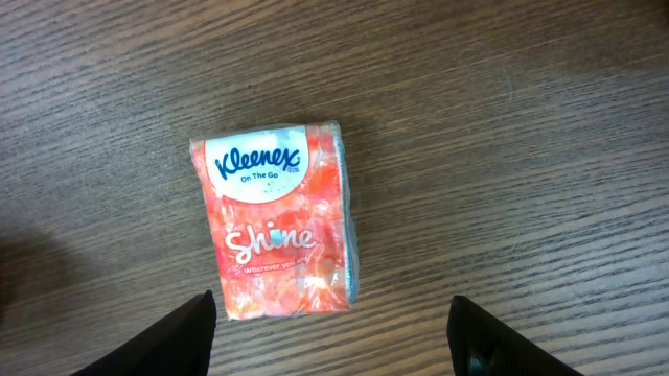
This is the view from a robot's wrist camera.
- If I wanted my jaws lined up with the orange Kleenex tissue pack, how far would I slide sideways?
- Left: 0.8 inches
- Would moving the gripper 0.6 inches in its pointing direction leave it still before the orange Kleenex tissue pack?
a. Yes
b. No
- a. Yes
- The orange Kleenex tissue pack relative to the end effector axis, up/down, as seen from the wrist camera?
- Up: 0.4 inches
